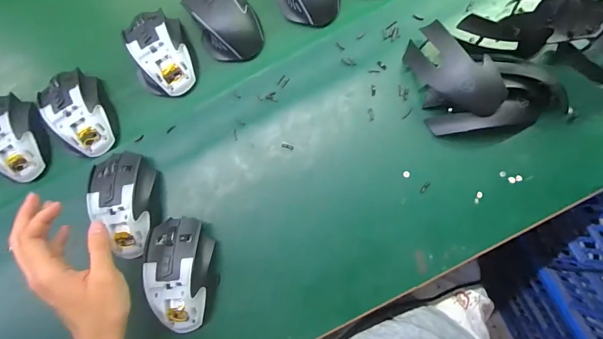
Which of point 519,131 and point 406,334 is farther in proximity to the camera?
point 406,334

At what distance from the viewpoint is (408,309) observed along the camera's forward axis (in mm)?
462

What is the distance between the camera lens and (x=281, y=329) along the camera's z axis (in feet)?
1.235

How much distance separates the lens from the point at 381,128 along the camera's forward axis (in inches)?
15.59

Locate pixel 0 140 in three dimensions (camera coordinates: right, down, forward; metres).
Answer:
(-0.347, -0.033, 0.401)

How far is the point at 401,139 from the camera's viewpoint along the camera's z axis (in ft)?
1.282

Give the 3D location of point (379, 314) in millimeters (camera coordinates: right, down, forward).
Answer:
(100, 187, 453)

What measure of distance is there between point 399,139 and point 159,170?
0.904ft

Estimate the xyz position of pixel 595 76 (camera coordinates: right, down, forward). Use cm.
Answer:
(31.7, -10.1, 37.7)

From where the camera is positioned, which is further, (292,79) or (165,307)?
(292,79)

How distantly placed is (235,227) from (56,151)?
249 mm

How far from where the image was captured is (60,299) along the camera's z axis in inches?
11.48

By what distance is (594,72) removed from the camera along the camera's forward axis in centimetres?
37.6

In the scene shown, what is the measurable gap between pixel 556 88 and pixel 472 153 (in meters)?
0.102

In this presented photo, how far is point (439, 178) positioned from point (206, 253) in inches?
10.29

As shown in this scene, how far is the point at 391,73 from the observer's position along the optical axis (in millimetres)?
402

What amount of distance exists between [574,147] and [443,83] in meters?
0.159

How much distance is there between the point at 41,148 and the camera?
41.8 cm

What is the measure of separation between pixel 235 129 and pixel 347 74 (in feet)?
0.480

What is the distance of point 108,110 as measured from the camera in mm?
418

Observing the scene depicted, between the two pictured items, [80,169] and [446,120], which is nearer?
[446,120]
